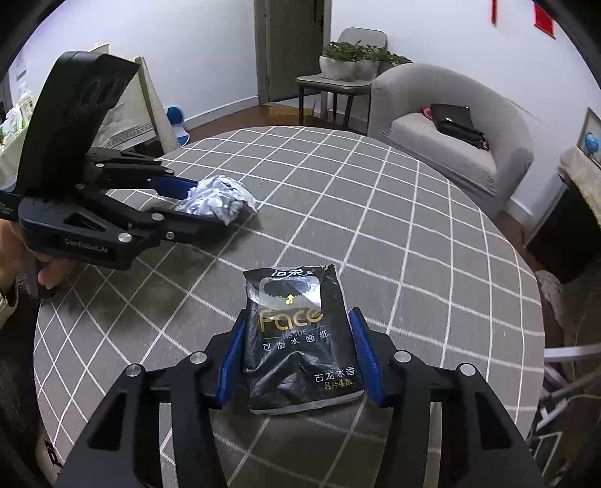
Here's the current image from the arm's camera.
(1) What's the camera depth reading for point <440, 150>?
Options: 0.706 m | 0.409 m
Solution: 0.706 m
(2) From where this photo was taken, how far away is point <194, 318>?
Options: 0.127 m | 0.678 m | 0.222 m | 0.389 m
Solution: 0.127 m
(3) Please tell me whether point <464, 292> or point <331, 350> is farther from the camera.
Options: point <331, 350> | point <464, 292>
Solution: point <464, 292>
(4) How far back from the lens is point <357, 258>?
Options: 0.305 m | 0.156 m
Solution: 0.156 m
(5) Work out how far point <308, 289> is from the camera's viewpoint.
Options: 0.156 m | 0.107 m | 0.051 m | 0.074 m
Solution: 0.107 m
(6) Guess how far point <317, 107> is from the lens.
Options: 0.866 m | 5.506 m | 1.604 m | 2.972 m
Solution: 1.604 m
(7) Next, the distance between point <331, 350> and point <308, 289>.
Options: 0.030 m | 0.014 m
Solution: 0.030 m
